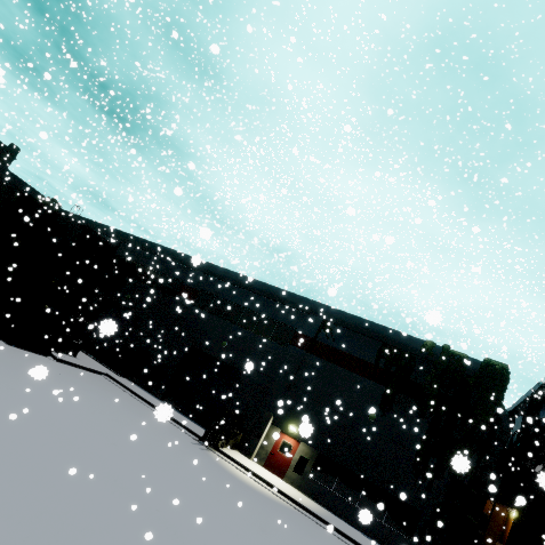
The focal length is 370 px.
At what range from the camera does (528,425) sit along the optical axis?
32568 mm

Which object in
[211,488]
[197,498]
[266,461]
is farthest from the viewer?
[266,461]

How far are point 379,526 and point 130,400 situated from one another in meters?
15.9

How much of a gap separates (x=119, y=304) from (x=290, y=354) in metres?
16.8

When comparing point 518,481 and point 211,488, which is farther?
point 518,481

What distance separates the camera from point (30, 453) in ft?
31.6

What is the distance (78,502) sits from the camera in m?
8.37

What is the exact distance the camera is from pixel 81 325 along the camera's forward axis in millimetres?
24331

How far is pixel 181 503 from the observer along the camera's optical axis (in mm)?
11064

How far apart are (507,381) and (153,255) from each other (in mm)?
28326

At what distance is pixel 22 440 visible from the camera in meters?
10.1

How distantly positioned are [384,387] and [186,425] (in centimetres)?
1209

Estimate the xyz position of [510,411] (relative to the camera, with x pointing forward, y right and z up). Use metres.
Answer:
(39.92, 27.72, -16.38)

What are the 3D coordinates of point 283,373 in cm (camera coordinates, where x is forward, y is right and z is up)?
(2316, 76, -664)

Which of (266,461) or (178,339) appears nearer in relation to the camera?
(266,461)

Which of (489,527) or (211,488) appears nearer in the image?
(211,488)

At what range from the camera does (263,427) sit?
2189 centimetres

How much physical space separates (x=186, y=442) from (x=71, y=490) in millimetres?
10844

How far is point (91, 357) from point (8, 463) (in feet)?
75.9

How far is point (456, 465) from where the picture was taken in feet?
8.25

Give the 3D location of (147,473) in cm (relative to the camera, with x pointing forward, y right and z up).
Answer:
(1215, -429, -698)

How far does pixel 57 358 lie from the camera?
22.5 meters

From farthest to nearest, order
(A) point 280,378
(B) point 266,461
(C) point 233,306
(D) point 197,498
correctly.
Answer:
1. (C) point 233,306
2. (A) point 280,378
3. (B) point 266,461
4. (D) point 197,498
